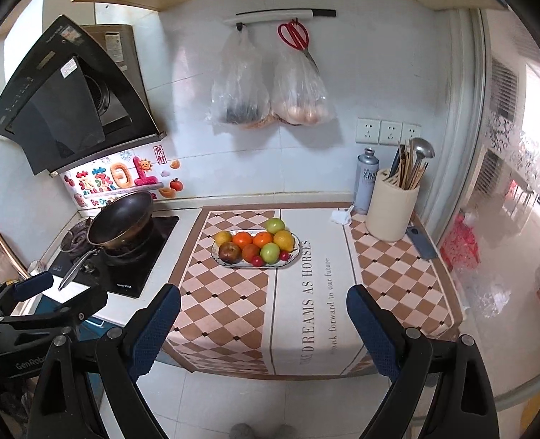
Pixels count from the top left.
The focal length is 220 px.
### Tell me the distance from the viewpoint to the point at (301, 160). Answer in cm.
76.6 cm

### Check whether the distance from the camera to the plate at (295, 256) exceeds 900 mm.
no

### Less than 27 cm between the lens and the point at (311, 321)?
no

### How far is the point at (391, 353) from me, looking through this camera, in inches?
2.6 in

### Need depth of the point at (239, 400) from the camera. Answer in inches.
34.5 in

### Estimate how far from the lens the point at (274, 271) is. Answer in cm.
62.6 cm

